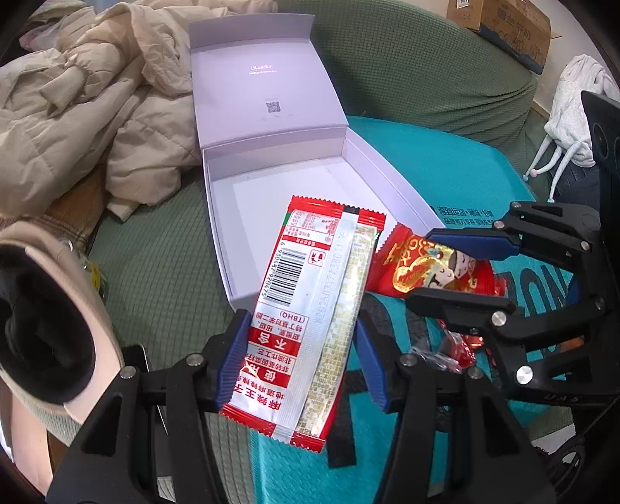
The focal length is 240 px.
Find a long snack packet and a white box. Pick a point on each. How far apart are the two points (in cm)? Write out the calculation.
Long snack packet: pixel (285, 394), depth ≈ 9.9 cm
White box: pixel (276, 137), depth ≈ 30.3 cm
Offset in the image plane ≈ 22.8 cm
Depth offset = 30.3 − 9.9 = 20.4 cm
Straight-line distance = √(offset in the image plane² + depth offset²) = √(22.8² + 20.4²) = 30.6 cm
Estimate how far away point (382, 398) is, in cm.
6.6
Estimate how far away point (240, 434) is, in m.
0.158
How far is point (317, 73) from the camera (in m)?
0.316
